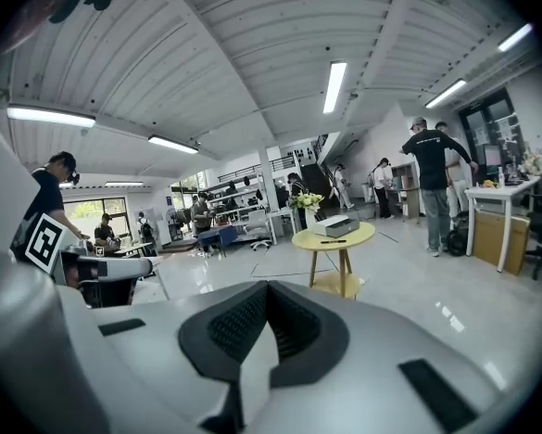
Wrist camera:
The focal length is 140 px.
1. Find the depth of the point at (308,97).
2.12 metres.
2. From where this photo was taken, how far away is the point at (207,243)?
3.13 metres.
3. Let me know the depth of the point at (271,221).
3.19 metres.
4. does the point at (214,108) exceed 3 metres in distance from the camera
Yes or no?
No.
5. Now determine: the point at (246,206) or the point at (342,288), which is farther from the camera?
The point at (246,206).
